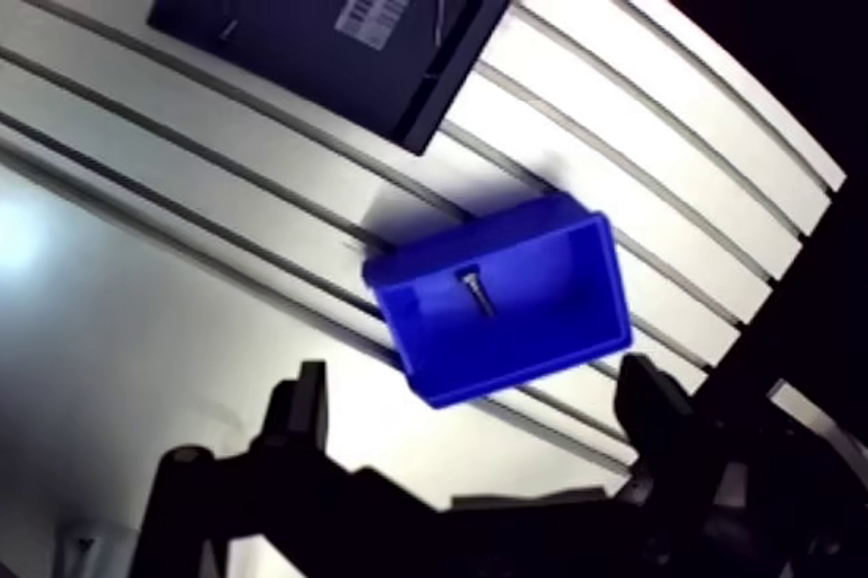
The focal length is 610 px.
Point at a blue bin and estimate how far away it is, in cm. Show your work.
Pixel: (558, 340)
Edges: (392, 336), (616, 261)
Apparent size = √((616 - 392)² + (336 - 261)²) = 236 px
True size ≈ 16.7 cm
Depth = focal length · true size / apparent size = 610 · 16.7 / 236 = 43.2 cm
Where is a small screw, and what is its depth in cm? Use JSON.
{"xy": [484, 301], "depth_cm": 45.4}
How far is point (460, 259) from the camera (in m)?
0.377
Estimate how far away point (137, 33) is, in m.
0.386
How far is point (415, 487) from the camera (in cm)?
53.8
